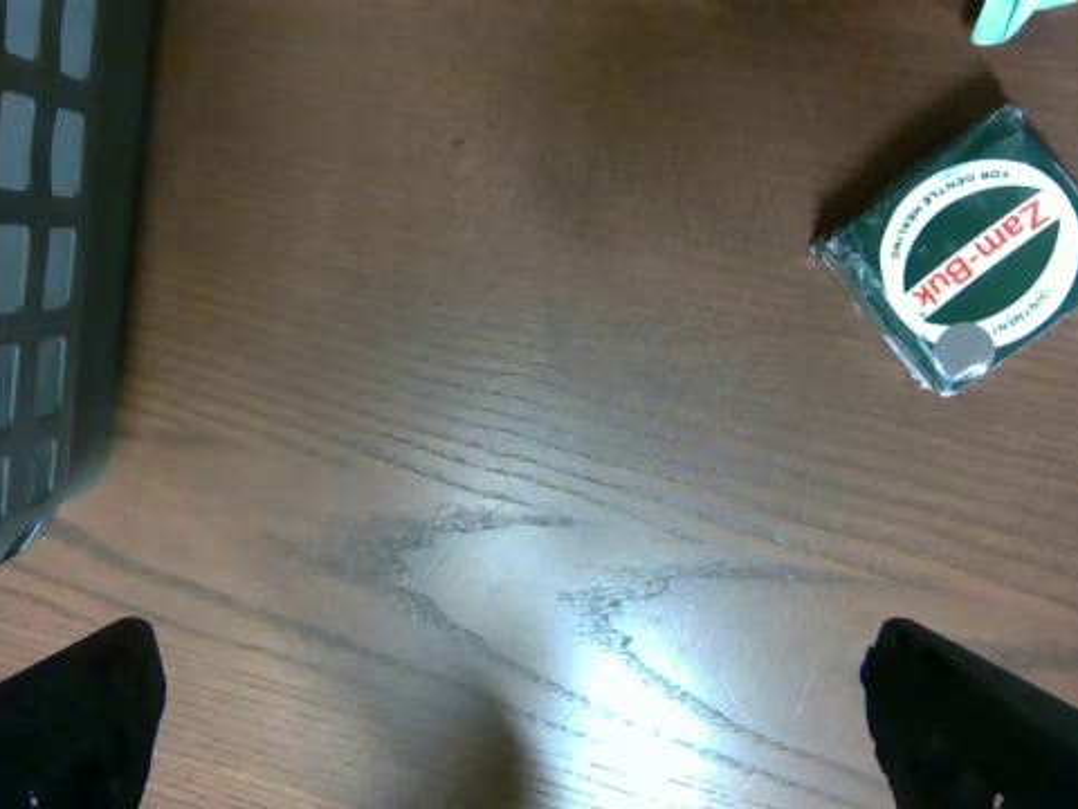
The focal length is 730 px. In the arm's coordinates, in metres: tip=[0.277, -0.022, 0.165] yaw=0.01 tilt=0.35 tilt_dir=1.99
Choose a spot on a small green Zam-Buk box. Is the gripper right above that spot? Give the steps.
Small green Zam-Buk box: at (982, 250)
Going straight down, the gripper lands at: (573, 431)
Offset right in the picture ≈ 0.122 m
Offset up in the picture ≈ 0.064 m
Picture right, in the arm's axes = (cos(yaw), sin(yaw)) = (cos(0.01), sin(0.01)) = (1.000, 0.010)
Picture up, in the arm's axes = (-sin(yaw), cos(yaw)) = (-0.010, 1.000)
Move = offset right · picture right + offset up · picture up = 0.122 · (1.000, 0.010) + 0.064 · (-0.010, 1.000) = (0.121, 0.065) m
Target = tip + move = (0.277, -0.022) + (0.121, 0.065) = (0.398, 0.043) m
Distance to move = √(0.121² + 0.065²) = 0.137 m
Lined up (within 0.02 m)? 0.137 ≥ 0.02, so no
